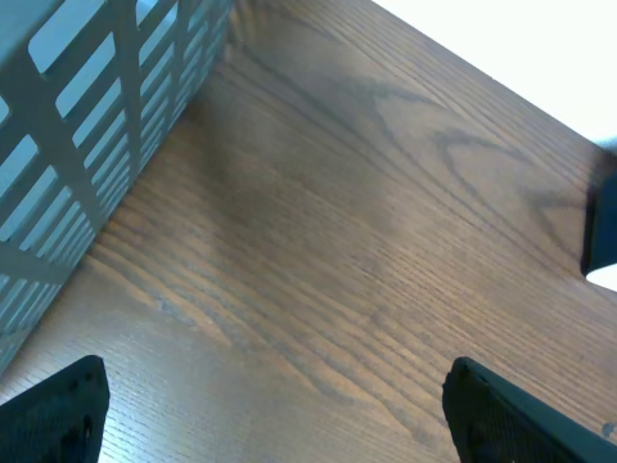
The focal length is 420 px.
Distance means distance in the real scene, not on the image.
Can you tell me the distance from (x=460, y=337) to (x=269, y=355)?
171 millimetres

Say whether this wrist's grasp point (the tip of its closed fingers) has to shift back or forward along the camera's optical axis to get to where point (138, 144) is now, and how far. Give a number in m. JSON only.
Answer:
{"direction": "forward", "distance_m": 0.158}

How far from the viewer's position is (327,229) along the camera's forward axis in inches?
14.03

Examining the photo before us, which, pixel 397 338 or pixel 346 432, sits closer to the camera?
pixel 346 432

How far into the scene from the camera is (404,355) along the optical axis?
13.93 inches

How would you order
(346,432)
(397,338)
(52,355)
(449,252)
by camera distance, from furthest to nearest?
(449,252) > (397,338) > (346,432) > (52,355)

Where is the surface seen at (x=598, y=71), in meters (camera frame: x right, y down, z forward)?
(0.261, -0.145, 0.398)

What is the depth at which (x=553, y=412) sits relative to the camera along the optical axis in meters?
0.072

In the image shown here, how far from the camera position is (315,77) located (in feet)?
1.263

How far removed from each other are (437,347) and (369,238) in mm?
109

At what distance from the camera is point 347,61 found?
39.9cm

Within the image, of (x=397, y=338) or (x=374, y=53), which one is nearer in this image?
(x=397, y=338)

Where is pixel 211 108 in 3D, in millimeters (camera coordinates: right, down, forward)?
(-83, -104, 347)

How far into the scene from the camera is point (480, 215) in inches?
16.04

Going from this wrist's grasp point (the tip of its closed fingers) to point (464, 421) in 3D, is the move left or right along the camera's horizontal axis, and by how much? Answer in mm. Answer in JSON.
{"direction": "right", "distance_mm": 42}

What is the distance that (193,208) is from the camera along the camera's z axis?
32.5 cm

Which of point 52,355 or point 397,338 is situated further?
point 397,338

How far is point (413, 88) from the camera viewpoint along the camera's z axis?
1.365ft

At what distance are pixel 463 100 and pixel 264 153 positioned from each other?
0.714 ft

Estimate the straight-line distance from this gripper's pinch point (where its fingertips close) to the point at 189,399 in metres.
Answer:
0.232

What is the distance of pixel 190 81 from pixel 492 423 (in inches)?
11.24

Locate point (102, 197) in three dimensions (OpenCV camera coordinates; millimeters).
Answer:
(-125, -21, 243)

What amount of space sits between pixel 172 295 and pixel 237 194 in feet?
0.310

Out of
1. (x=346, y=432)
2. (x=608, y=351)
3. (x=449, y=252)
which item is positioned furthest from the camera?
(x=608, y=351)

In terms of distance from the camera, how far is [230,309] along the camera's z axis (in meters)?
0.317

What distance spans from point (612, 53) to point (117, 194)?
425mm

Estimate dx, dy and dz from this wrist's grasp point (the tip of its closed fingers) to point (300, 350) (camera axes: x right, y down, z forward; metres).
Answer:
(0.002, 0.059, 0.233)
